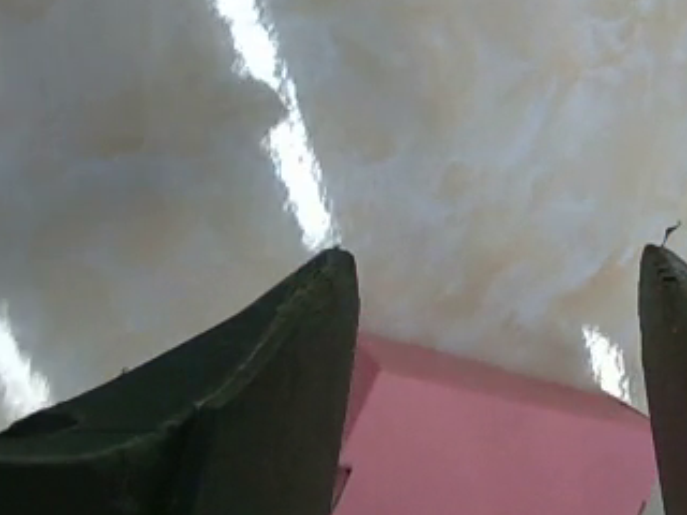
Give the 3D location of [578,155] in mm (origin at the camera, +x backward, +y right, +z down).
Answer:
(-228, 66, -28)

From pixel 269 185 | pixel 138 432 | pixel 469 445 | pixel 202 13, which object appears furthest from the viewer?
pixel 469 445

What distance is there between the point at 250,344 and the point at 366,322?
0.11 metres

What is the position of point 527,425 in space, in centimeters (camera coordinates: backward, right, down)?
(-21.5, 4.7, 4.3)

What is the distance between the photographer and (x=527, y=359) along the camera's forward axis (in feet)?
0.81

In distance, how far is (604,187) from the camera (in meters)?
0.24

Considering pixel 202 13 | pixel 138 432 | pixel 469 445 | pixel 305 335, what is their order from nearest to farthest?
pixel 138 432, pixel 305 335, pixel 202 13, pixel 469 445

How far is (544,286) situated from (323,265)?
119mm

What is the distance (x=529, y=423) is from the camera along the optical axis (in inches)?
8.47

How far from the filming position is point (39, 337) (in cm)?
17.0

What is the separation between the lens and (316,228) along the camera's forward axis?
0.632 ft

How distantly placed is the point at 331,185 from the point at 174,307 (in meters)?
0.04

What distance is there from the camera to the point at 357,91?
18.5cm

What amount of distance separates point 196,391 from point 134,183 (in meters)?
0.09

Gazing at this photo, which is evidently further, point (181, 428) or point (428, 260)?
point (428, 260)

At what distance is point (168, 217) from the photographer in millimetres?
174

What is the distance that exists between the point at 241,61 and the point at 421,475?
101 mm

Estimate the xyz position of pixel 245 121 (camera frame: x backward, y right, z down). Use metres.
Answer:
(-0.175, -0.020, -0.028)

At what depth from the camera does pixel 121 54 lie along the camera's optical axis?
0.16 meters

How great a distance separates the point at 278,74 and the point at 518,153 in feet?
0.24

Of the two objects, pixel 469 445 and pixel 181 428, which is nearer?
pixel 181 428

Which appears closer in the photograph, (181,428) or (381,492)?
(181,428)

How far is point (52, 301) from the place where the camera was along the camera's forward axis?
16.9 cm
